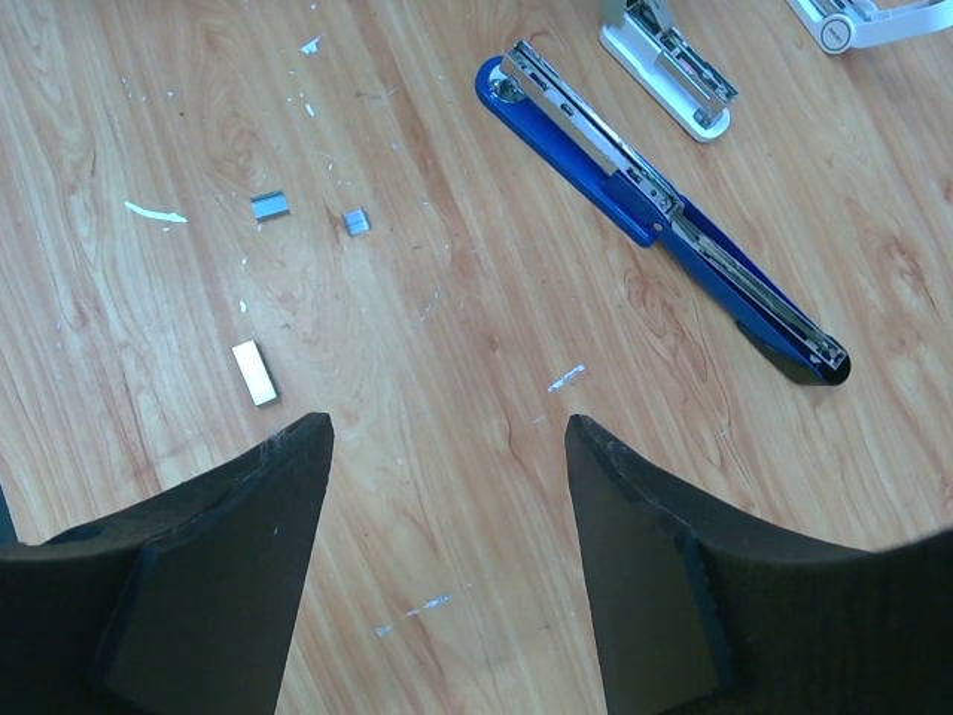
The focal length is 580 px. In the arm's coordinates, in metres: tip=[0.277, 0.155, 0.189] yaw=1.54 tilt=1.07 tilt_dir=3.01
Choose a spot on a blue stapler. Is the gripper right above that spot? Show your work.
Blue stapler: pixel (521, 88)
Going straight down, the gripper lands at: (398, 448)
Offset right in the picture ≈ 0.065 m
Offset up in the picture ≈ 0.215 m
Picture right, in the arm's axes = (cos(yaw), sin(yaw)) = (cos(1.54), sin(1.54)) = (0.031, 1.000)
Picture up, in the arm's axes = (-sin(yaw), cos(yaw)) = (-1.000, 0.031)
Move = offset right · picture right + offset up · picture up = 0.065 · (0.031, 1.000) + 0.215 · (-1.000, 0.031) = (-0.213, 0.072) m
Target = tip + move = (0.277, 0.155) + (-0.213, 0.072) = (0.064, 0.227) m
Length of the move = √((-0.213)² + 0.072²) = 0.225 m
Lined up (within 0.02 m)? 0.225 ≥ 0.02, so no
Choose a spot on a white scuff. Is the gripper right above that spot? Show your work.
White scuff: pixel (137, 209)
Going straight down, the gripper lands at: (398, 448)
Offset right in the picture ≈ -0.148 m
Offset up in the picture ≈ 0.129 m
Picture right, in the arm's axes = (cos(yaw), sin(yaw)) = (cos(1.54), sin(1.54)) = (0.031, 1.000)
Picture up, in the arm's axes = (-sin(yaw), cos(yaw)) = (-1.000, 0.031)
Move = offset right · picture right + offset up · picture up = -0.148 · (0.031, 1.000) + 0.129 · (-1.000, 0.031) = (-0.134, -0.144) m
Target = tip + move = (0.277, 0.155) + (-0.134, -0.144) = (0.143, 0.011) m
Length of the move = √((-0.134)² + (-0.144)²) = 0.197 m
Lined up (within 0.02 m)? 0.197 ≥ 0.02, so no
